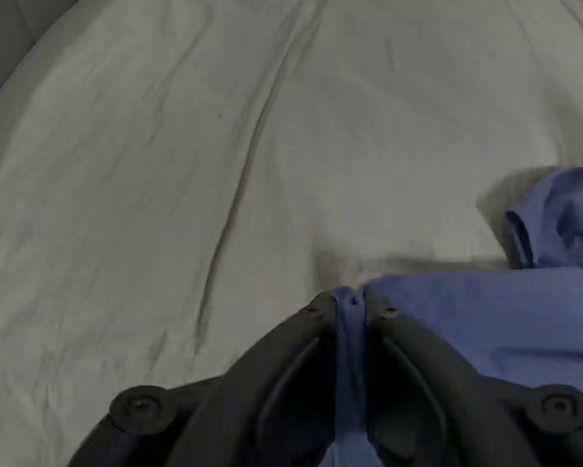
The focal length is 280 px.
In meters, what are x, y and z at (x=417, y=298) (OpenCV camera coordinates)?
(0.068, 0.039, 0.145)

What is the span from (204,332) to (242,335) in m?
0.02

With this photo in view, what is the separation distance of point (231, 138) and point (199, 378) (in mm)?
157

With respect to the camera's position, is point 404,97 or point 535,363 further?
point 404,97

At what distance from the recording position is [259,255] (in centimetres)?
16.7

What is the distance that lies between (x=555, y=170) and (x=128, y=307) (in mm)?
338

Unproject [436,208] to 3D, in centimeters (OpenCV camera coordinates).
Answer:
(9.3, -1.4, 16.5)

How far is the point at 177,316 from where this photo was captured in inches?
6.30

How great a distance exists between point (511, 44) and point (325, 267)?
13.63 inches

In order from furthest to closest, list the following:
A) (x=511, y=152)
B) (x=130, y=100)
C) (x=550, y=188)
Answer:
(x=130, y=100), (x=511, y=152), (x=550, y=188)

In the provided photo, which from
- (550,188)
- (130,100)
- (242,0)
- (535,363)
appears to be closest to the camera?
(535,363)

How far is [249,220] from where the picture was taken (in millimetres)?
175

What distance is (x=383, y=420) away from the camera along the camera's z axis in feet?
0.27

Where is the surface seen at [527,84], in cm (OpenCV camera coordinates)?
(24.3, -14.8, 19.2)

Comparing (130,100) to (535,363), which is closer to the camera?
(535,363)

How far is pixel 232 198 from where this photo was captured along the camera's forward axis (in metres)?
0.18

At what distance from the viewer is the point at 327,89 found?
0.20m

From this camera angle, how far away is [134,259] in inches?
6.80

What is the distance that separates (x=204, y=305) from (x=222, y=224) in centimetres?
5.0

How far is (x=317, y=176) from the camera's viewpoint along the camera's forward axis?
18.0 centimetres

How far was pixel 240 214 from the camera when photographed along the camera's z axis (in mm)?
176

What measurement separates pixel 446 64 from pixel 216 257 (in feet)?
0.85

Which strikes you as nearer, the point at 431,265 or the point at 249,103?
the point at 431,265
